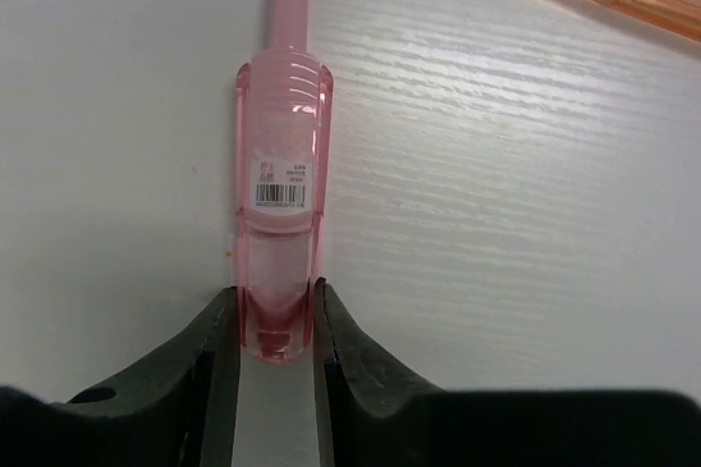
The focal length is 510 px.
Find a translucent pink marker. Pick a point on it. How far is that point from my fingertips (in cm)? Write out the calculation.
Where the fingertips would meet: at (277, 299), depth ≈ 14.9 cm
Translucent pink marker: at (285, 86), depth ≈ 13.6 cm
Forward = object depth − fingertip depth = 13.6 − 14.9 = -1.3 cm
Right of the fingertips ≈ 0.3 cm
Down from the fingertips ≈ -5.9 cm
Distance = √(forward² + right² + down²) = √((-1.3)² + 0.3² + (-5.9)²) = 6.0 cm
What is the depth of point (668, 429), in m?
0.03
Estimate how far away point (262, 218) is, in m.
0.14
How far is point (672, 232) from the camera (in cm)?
14.8
